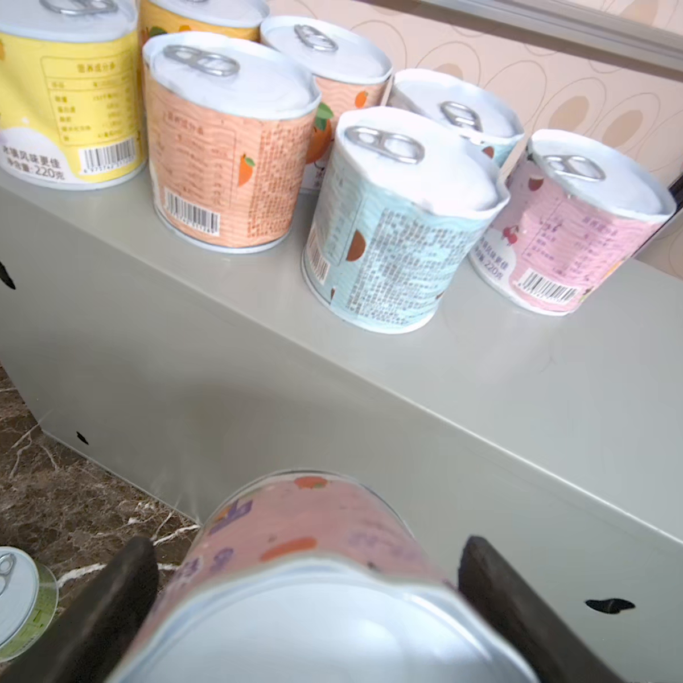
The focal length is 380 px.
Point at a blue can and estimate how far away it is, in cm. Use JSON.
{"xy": [412, 195], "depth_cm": 13.3}
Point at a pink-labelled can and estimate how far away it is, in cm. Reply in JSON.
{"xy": [591, 205], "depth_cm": 17.2}
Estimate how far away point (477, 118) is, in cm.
19.8
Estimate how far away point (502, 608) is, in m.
0.073
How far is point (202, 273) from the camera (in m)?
0.171
